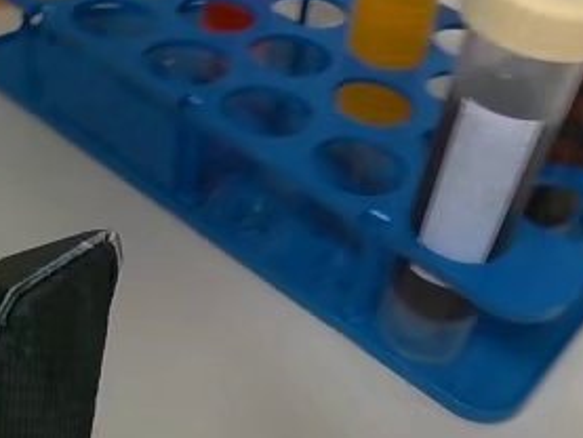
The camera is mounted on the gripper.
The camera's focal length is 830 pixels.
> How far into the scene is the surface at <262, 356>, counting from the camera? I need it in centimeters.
23.8 centimeters.
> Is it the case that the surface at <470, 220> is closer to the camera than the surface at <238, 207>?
Yep.
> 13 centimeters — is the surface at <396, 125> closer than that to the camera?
Nope.
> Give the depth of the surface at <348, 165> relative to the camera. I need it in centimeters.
24.5 centimeters.
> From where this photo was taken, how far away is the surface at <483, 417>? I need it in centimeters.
22.9 centimeters.
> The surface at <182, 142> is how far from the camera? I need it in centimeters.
25.6 centimeters.
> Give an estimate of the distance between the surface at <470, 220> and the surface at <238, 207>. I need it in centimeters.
9.2 centimeters.
